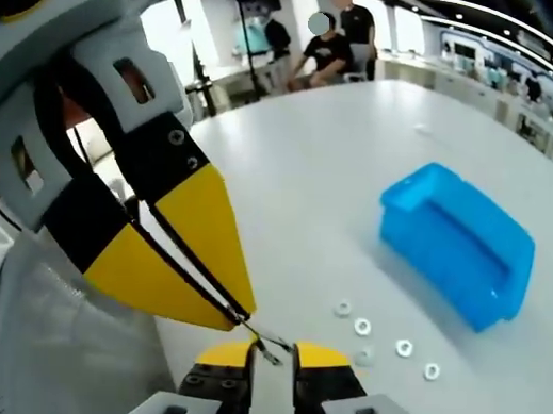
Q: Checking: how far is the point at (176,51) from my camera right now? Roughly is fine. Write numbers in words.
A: Two hundred thirty-nine centimetres
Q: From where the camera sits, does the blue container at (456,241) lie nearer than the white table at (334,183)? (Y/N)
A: Y
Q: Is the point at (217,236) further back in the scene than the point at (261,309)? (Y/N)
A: N
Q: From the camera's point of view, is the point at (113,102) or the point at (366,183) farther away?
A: The point at (366,183)
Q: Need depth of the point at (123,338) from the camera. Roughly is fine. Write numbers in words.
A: Seventeen centimetres
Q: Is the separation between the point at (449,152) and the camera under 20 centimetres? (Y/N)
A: N
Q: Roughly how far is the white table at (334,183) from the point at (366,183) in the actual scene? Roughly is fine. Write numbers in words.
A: Four centimetres
